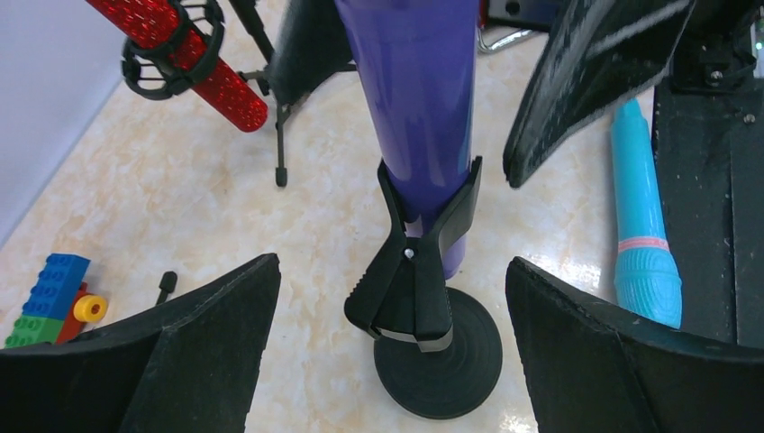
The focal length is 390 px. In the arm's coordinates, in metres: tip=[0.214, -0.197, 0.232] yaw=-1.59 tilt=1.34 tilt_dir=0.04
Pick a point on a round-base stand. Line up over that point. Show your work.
Round-base stand: at (439, 383)
Where the gripper would land: (388, 267)
Gap right in the picture ≈ -0.002 m
Gap up in the picture ≈ -0.029 m
Picture right, in the arm's axes = (cos(yaw), sin(yaw)) = (cos(-1.59), sin(-1.59)) = (-0.019, -1.000)
Picture up, in the arm's axes = (-sin(yaw), cos(yaw)) = (1.000, -0.019)
Move = gap right · picture right + gap up · picture up = -0.002 · (-0.019, -1.000) + (-0.029) · (1.000, -0.019) = (-0.029, 0.003) m
New position = tip + move = (0.214, -0.197) + (-0.029, 0.003) = (0.185, -0.194) m
Distance to move = √((-0.029)² + 0.003²) = 0.029 m
Already lined up (within 0.02 m)? 0.029 ≥ 0.02, so no
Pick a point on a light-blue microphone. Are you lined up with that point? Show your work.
Light-blue microphone: at (648, 281)
Where the gripper would land: (388, 267)
Gap right in the picture ≈ 0.164 m
Gap up in the picture ≈ 0.041 m, after correcting for the viewing angle (in raw pixels, the point is below the landing spot)
Picture right, in the arm's axes = (cos(yaw), sin(yaw)) = (cos(-1.59), sin(-1.59)) = (-0.019, -1.000)
Picture up, in the arm's axes = (-sin(yaw), cos(yaw)) = (1.000, -0.019)
Move = gap right · picture right + gap up · picture up = 0.164 · (-0.019, -1.000) + 0.041 · (1.000, -0.019) = (0.038, -0.165) m
New position = tip + move = (0.214, -0.197) + (0.038, -0.165) = (0.252, -0.362) m
Distance to move = √(0.038² + (-0.165)²) = 0.169 m
Lined up (within 0.02 m)? 0.169 ≥ 0.02, so no
